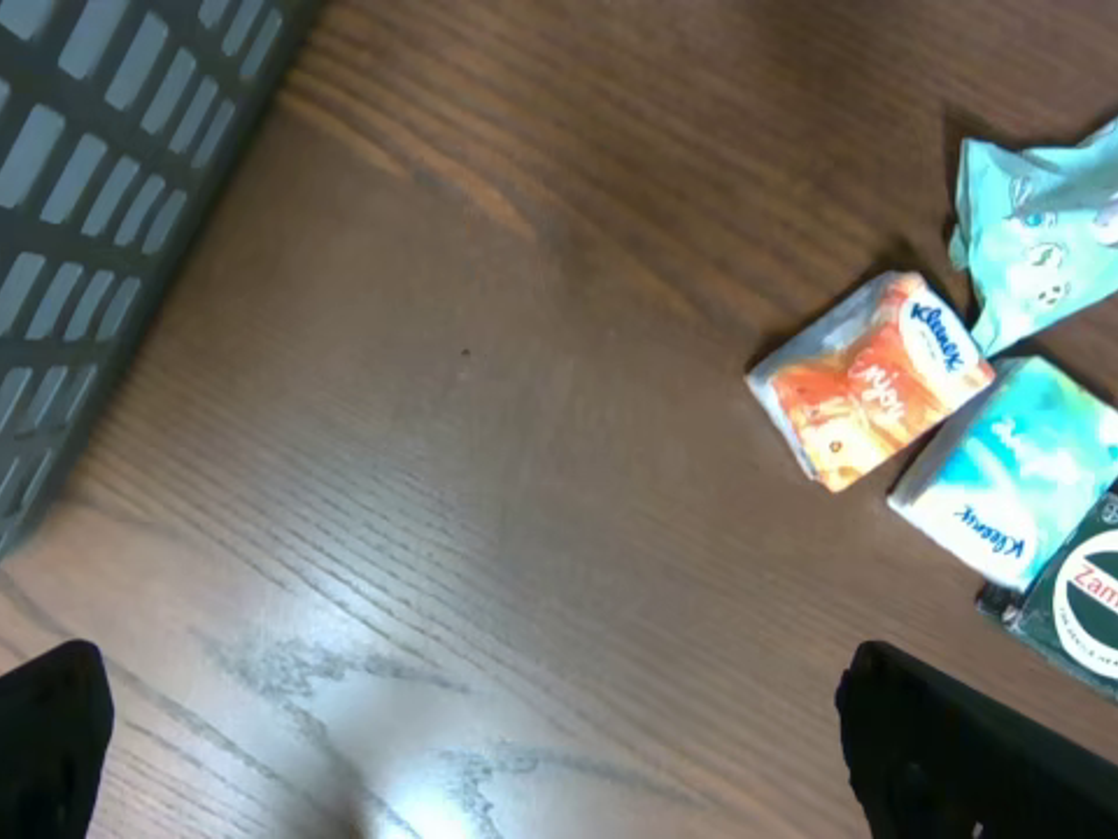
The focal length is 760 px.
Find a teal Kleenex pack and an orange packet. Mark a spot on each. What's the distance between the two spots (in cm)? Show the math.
Teal Kleenex pack: at (1023, 462), depth ≈ 27.2 cm
Orange packet: at (883, 369), depth ≈ 27.2 cm
Gap in the image plane ≈ 6.2 cm
Depth gap = 27.2 - 27.2 = 0.0 cm
Straight-line distance = sqrt(gap in the image plane^2 + depth gap^2) = sqrt(6.2^2 + 0.0^2) = 6.2 cm
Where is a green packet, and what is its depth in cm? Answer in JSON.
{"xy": [1109, 616], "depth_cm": 27.7}
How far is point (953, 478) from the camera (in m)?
0.277
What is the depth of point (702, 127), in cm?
30.7
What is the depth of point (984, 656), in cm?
30.5
